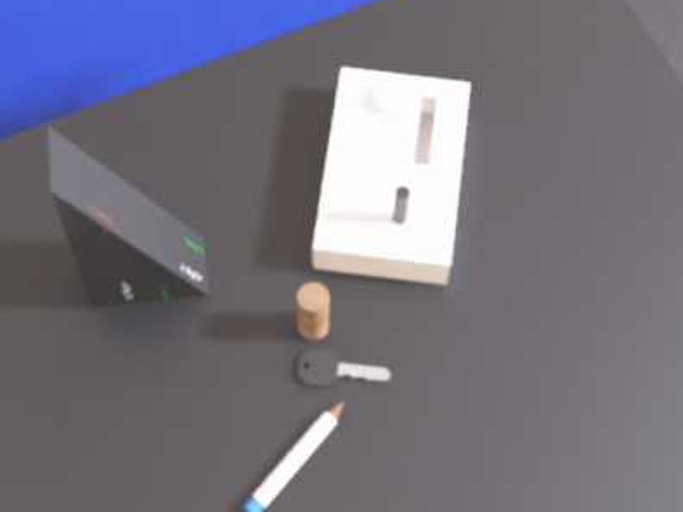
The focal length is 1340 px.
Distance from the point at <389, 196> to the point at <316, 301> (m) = 0.095
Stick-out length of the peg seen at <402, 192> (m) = 0.034
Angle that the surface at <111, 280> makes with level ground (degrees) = 90
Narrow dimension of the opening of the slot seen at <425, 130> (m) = 0.011
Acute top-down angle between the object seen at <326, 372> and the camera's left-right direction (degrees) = 7
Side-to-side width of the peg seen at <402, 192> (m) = 0.010
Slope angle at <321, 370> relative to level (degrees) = 0
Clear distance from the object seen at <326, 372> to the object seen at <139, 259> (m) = 0.074
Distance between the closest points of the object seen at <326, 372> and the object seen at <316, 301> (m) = 0.008
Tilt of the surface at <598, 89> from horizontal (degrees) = 0
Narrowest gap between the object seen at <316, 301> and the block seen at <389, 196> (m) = 0.031
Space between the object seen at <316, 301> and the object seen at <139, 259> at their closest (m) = 0.061
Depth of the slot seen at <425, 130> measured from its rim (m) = 0.019
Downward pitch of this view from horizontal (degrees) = 62
